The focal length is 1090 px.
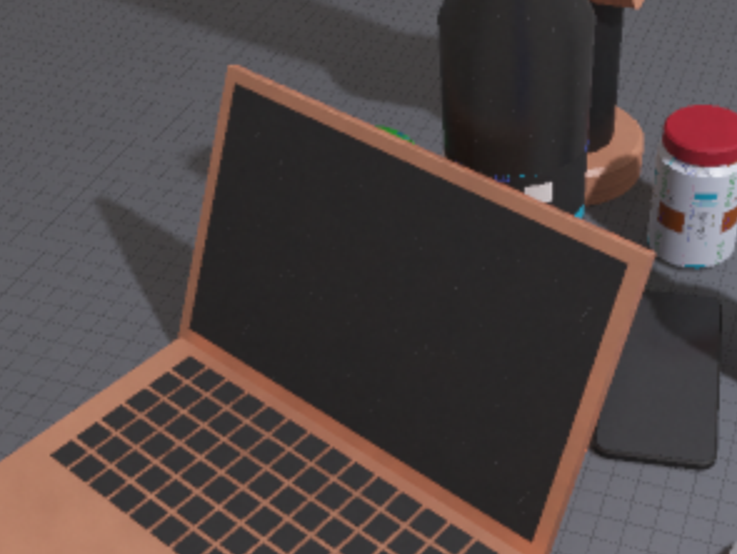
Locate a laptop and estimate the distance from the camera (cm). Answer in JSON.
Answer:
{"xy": [308, 460], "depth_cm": 66.7}

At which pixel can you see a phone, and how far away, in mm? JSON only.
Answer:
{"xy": [665, 385], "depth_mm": 693}

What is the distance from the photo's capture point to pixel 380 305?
0.644 m

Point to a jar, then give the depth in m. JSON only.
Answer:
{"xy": [698, 185], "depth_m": 0.739}

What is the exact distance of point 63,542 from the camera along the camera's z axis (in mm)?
637

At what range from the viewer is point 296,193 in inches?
26.69

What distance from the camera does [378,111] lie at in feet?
3.257

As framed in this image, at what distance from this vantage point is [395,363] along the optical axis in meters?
0.642

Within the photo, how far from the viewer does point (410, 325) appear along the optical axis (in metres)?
0.632

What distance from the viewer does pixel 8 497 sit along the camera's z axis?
0.667 meters

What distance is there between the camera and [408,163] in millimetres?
620
